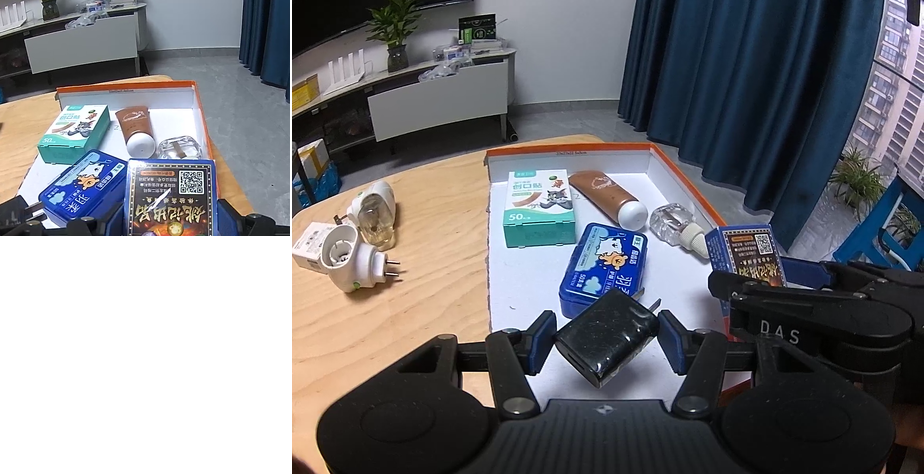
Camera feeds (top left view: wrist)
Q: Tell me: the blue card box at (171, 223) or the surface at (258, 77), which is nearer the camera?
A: The blue card box at (171, 223).
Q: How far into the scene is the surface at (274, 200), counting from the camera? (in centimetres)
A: 65.4 cm.
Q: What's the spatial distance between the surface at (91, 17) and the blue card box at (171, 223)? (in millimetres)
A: 1273 mm.
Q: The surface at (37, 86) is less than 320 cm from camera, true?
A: Yep.
